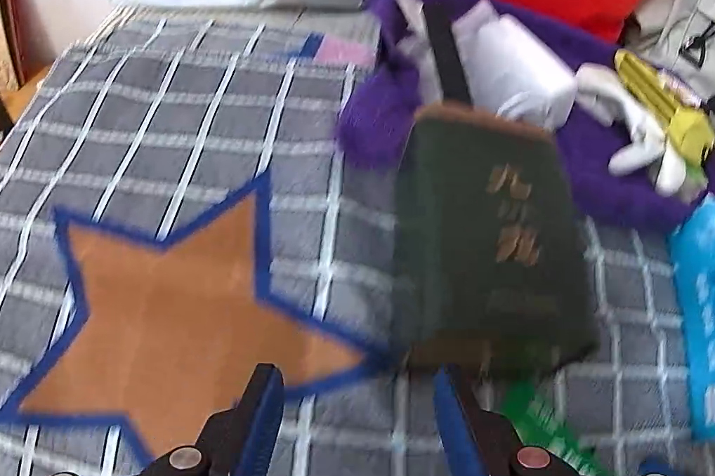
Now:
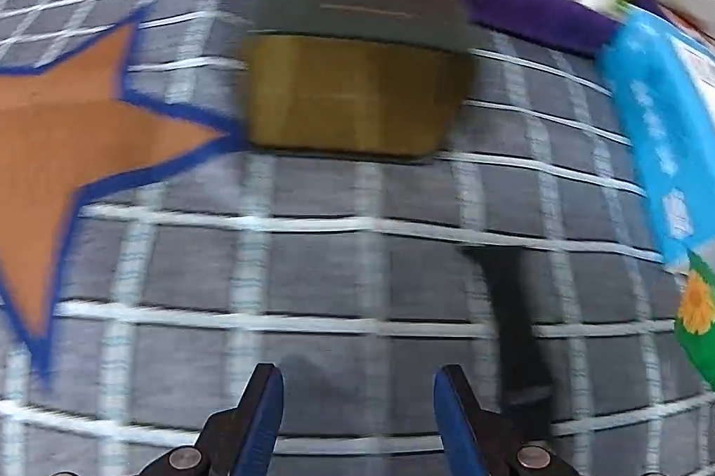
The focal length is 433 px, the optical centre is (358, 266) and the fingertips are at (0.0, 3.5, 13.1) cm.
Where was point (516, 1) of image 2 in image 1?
[610, 199]
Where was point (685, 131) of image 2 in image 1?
out of view
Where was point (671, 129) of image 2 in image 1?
out of view
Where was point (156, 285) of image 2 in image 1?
out of view
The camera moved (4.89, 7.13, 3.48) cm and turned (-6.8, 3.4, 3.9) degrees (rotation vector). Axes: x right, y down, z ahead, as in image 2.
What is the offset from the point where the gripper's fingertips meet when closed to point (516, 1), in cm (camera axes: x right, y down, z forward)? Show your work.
Match in image 1: (610, 199)
Lens distortion: too large to triangulate
Estimated depth ≈ 20.5 cm
Right of the camera ≈ 9.2 cm
Down from the camera ≈ -15.5 cm
From the fingertips = (right, down, depth) − fingertips = (9.2, -15.5, 20.5) − (0.0, 3.5, 13.1) = (9.2, -19.0, 7.4) cm
Between the fingers? no
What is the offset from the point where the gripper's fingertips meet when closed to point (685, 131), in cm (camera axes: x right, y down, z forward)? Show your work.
Match in image 1: out of view, so can't triangulate
Estimated depth ≈ 16.5 cm
Right of the camera ≈ 16.6 cm
Down from the camera ≈ -6.9 cm
From the fingertips = (right, down, depth) − fingertips = (16.6, -6.9, 16.5) − (0.0, 3.5, 13.1) = (16.6, -10.4, 3.4) cm
Between the fingers? no
